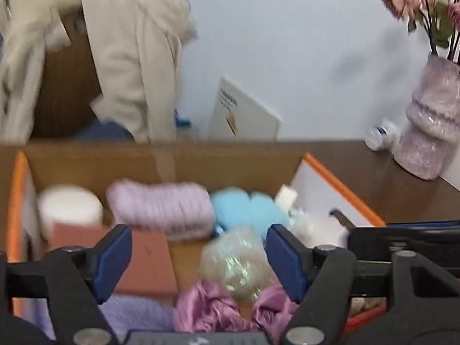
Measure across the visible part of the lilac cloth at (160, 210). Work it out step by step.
True span: about 10.0 cm
Edges: (110, 208), (214, 213)
Apparent span = sqrt((214 - 110)^2 + (213 - 208)^2) = 104 px
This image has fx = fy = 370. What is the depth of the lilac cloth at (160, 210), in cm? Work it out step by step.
Depth = focal length * true span / apparent span = 370 * 10.0 / 104 = 35.6 cm
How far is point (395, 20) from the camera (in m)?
0.78
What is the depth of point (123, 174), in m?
0.36
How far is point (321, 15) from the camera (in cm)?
101.2
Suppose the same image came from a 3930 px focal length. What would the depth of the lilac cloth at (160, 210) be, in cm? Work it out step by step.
Depth = focal length * true span / apparent span = 3930 * 10.0 / 104 = 377.9 cm
